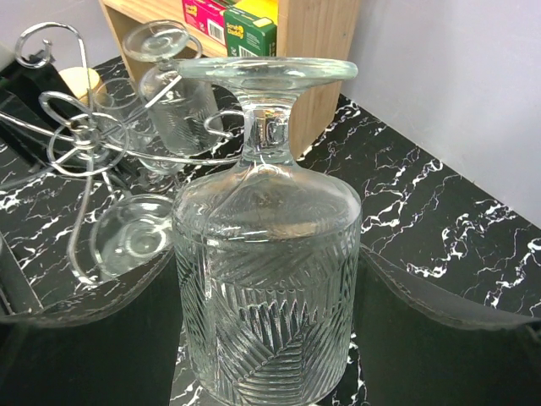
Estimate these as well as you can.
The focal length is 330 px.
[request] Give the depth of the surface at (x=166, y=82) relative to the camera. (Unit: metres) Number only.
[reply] 0.296
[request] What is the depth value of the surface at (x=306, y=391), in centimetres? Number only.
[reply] 11.4
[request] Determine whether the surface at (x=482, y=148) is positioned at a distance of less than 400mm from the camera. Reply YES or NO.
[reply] NO
